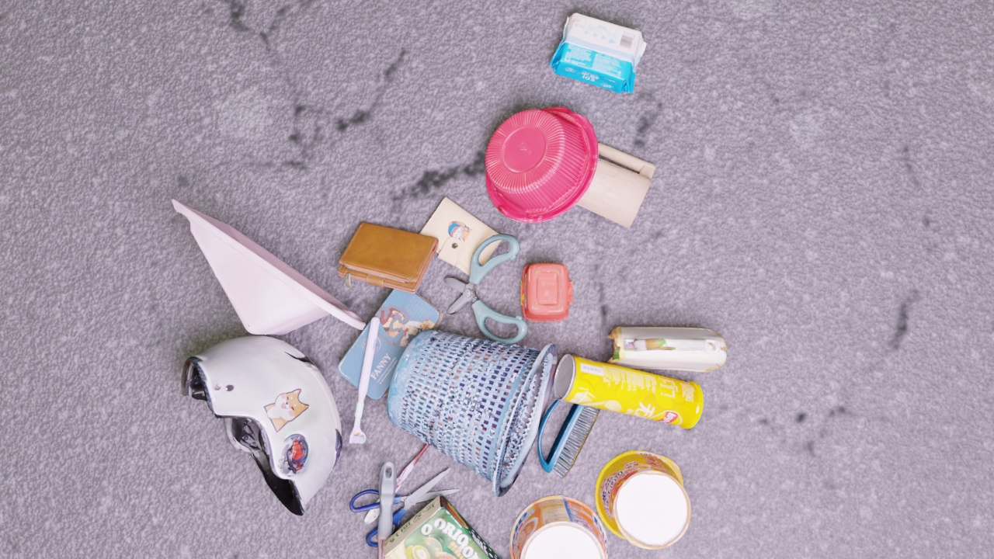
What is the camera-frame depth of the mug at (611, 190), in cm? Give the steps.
Edge pixels: (628, 153), (602, 216)
Physical span parallel to the image plane: about 10.7 cm
Apparent span = sqrt((628 - 602)^2 + (216 - 153)^2) = 68 px
Focal length: about 710 px
Distance = focal length * physical span / apparent span = 710 * 10.7 / 68 = 111.7 cm
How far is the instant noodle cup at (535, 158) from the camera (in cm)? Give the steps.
Edge pixels: (540, 109), (540, 222)
Physical span parallel to the image plane: about 17.2 cm
Apparent span = 222 - 109 = 113 px
Distance = focal length * physical span / apparent span = 710 * 17.2 / 113 = 108.1 cm
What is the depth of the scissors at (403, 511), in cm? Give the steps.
Edge pixels: (356, 512), (449, 468)
Physical span parallel to the image plane: about 15.7 cm
Apparent span = sqrt((449 - 356)^2 + (512 - 468)^2) = 103 px
Distance = focal length * physical span / apparent span = 710 * 15.7 / 103 = 108.2 cm
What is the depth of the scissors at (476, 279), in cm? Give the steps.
Edge pixels: (497, 234), (498, 342)
Physical span parallel to the image plane: about 16.5 cm
Apparent span = sqrt((498 - 497)^2 + (342 - 234)^2) = 108 px
Distance = focal length * physical span / apparent span = 710 * 16.5 / 108 = 108.5 cm
